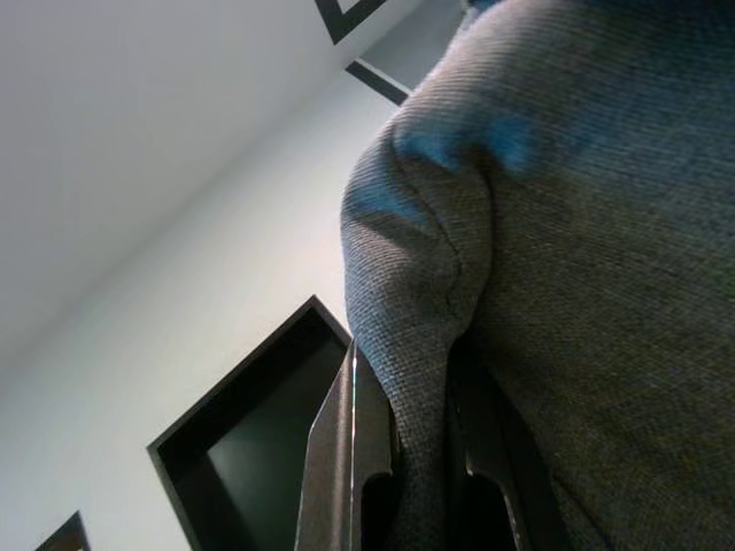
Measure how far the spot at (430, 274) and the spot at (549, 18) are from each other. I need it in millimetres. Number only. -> 44
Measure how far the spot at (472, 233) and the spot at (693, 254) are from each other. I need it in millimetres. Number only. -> 33
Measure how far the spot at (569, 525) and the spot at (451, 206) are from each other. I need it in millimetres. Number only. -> 59
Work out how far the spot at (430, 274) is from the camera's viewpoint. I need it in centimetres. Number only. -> 7.9
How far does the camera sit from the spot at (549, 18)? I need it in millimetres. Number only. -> 71
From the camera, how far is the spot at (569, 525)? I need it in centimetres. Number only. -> 8.0
